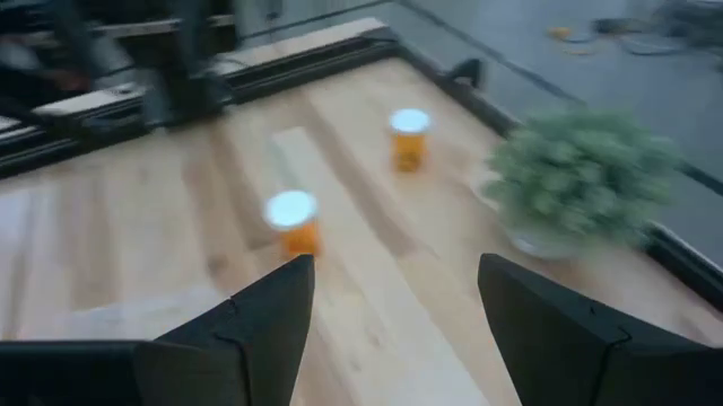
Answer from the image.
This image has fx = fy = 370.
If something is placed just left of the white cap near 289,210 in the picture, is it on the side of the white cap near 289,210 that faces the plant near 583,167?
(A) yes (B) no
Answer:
(B)
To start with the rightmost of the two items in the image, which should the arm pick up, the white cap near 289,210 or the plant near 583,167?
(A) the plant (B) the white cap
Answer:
(A)
